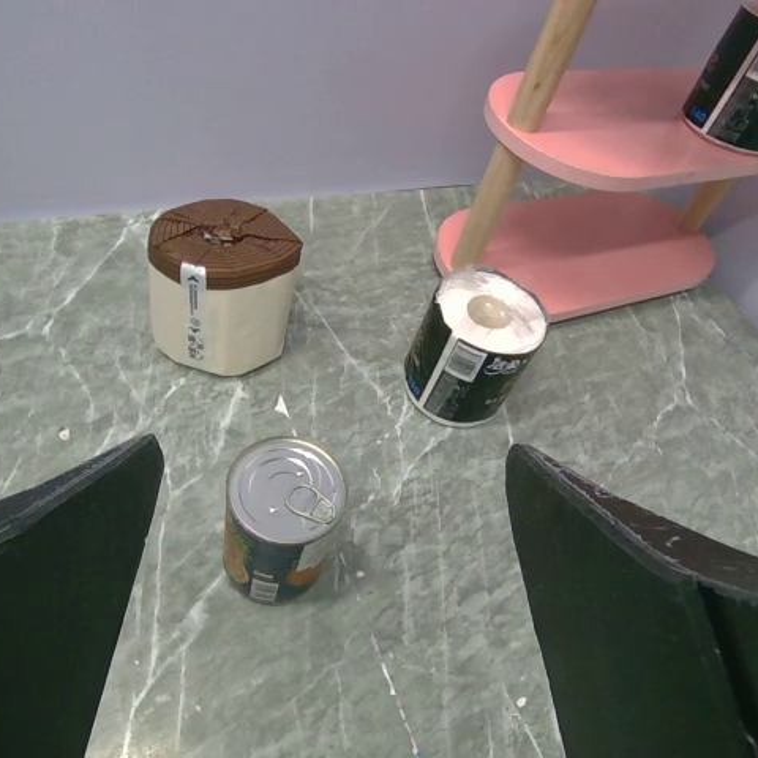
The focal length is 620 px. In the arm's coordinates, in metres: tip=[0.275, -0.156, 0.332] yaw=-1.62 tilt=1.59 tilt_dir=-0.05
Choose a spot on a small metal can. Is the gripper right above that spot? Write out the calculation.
Small metal can: pixel (286, 518)
Where the gripper would land: (244, 733)
Error right in the picture: about 0.006 m
Error up in the picture: about 0.094 m
Picture right, in the arm's axes = (cos(yaw), sin(yaw)) = (cos(-1.62), sin(-1.62)) = (-0.049, -0.999)
Picture up, in the arm's axes = (-sin(yaw), cos(yaw)) = (0.999, -0.049)
Move = error right * picture right + error up * picture up = 0.006 * (-0.049, -0.999) + 0.094 * (0.999, -0.049) = (0.094, -0.011) m
Target = tip + move = (0.275, -0.156) + (0.094, -0.011) = (0.369, -0.167) m
Distance to move = sqrt(0.094^2 + (-0.011)^2) = 0.095 m
Lined up (within 0.02 m)? 0.095 >= 0.02, so no
